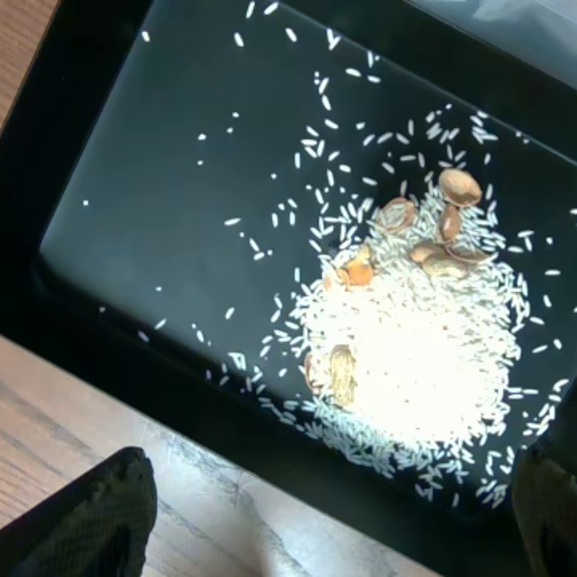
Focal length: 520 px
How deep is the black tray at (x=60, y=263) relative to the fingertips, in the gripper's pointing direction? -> about 6.1 in
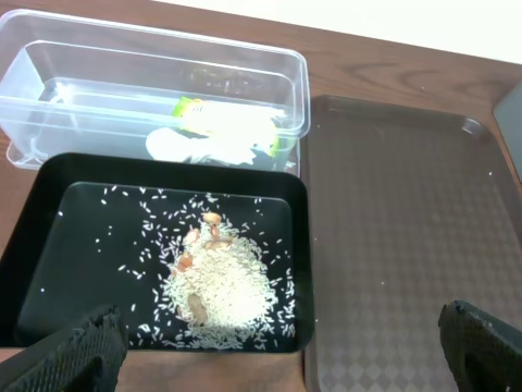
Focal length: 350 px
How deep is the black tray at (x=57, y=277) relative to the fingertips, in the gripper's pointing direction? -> about 7.6 in
